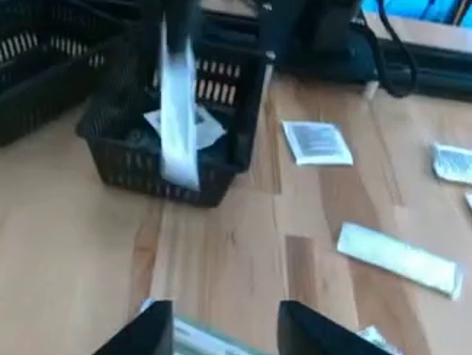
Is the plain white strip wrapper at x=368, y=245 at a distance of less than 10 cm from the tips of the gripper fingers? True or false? false
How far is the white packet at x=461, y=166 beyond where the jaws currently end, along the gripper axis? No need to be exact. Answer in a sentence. The along-axis distance from the fingertips to the white packet at x=461, y=166 works out to 31 cm.
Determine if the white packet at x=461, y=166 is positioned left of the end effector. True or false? false
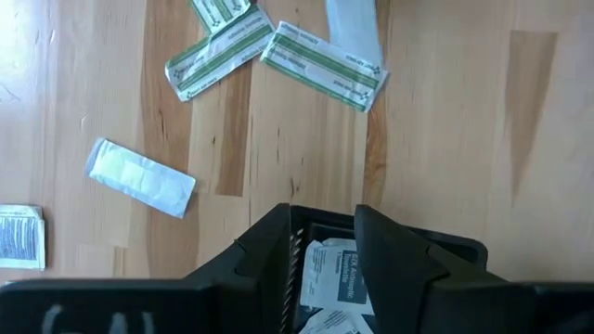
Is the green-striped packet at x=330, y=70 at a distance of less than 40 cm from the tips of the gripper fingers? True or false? true
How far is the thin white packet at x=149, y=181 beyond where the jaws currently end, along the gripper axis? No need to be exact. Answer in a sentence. The along-axis distance from the fingertips to the thin white packet at x=149, y=181 works out to 12 cm.
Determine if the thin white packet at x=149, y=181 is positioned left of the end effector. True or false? true
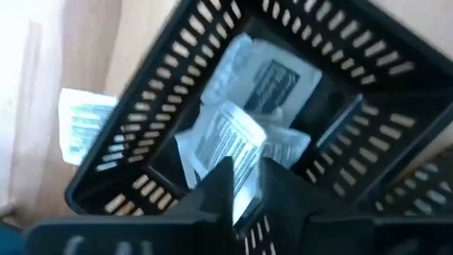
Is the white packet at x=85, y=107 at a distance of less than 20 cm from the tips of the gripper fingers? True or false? true
